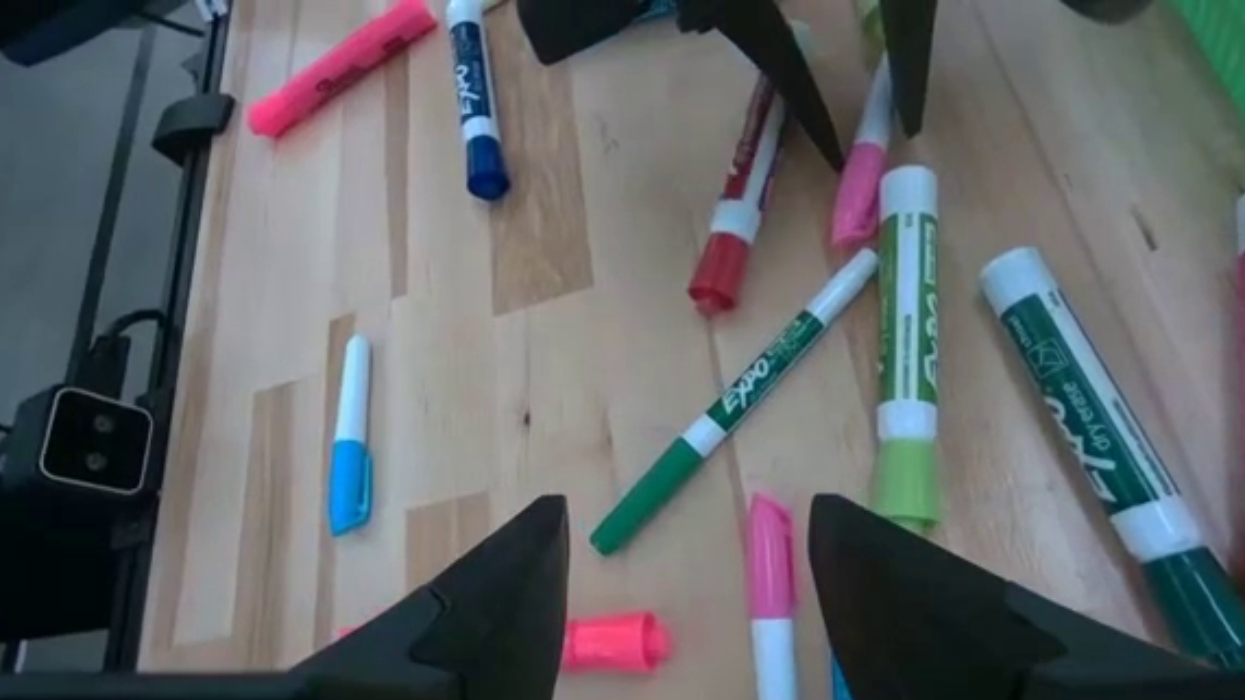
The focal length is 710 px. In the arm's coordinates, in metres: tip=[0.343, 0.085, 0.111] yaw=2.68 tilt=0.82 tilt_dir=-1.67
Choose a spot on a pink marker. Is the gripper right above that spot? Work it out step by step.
Pink marker: pixel (853, 210)
Spot straight below the gripper: (794, 599)
Gap right in the picture ~ 0.031 m
Gap up in the picture ~ 0.125 m
Picture right, in the arm's axes = (cos(yaw), sin(yaw)) = (cos(2.68), sin(2.68)) = (-0.895, 0.445)
Picture up, in the arm's axes = (-sin(yaw), cos(yaw)) = (-0.445, -0.895)
Move = gap right * picture right + gap up * picture up = 0.031 * (-0.895, 0.445) + 0.125 * (-0.445, -0.895) = (-0.083, -0.098) m
Goal = tip + move = (0.343, 0.085) + (-0.083, -0.098) = (0.260, -0.013) m
Length of the move = sqrt((-0.083)**2 + (-0.098)**2) = 0.128 m
Lined up (within 0.02 m)? 0.128 >= 0.02, so no
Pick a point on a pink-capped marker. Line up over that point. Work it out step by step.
Pink-capped marker: pixel (772, 524)
Spot straight below the gripper: (794, 599)
Gap right in the picture ~ -0.005 m
Gap up in the picture ~ 0.022 m
Picture right, in the arm's axes = (cos(yaw), sin(yaw)) = (cos(2.68), sin(2.68)) = (-0.895, 0.445)
Picture up, in the arm's axes = (-sin(yaw), cos(yaw)) = (-0.445, -0.895)
Move = gap right * picture right + gap up * picture up = -0.005 * (-0.895, 0.445) + 0.022 * (-0.445, -0.895) = (-0.005, -0.022) m
Goal = tip + move = (0.343, 0.085) + (-0.005, -0.022) = (0.338, 0.063) m
Length of the move = sqrt((-0.005)**2 + (-0.022)**2) = 0.023 m
Lined up before the move (within 0.02 m)? 0.023 >= 0.02, so no
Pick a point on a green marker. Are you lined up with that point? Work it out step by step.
Green marker: pixel (670, 472)
Spot straight below the gripper: (794, 599)
Gap right in the picture ~ -0.037 m
Gap up in the picture ~ 0.042 m
Picture right, in the arm's axes = (cos(yaw), sin(yaw)) = (cos(2.68), sin(2.68)) = (-0.895, 0.445)
Picture up, in the arm's axes = (-sin(yaw), cos(yaw)) = (-0.445, -0.895)
Move = gap right * picture right + gap up * picture up = -0.037 * (-0.895, 0.445) + 0.042 * (-0.445, -0.895) = (0.014, -0.054) m
Goal = tip + move = (0.343, 0.085) + (0.014, -0.054) = (0.357, 0.031) m
Length of the move = sqrt(0.014**2 + (-0.054)**2) = 0.056 m
Lined up (within 0.02 m)? 0.056 >= 0.02, so no
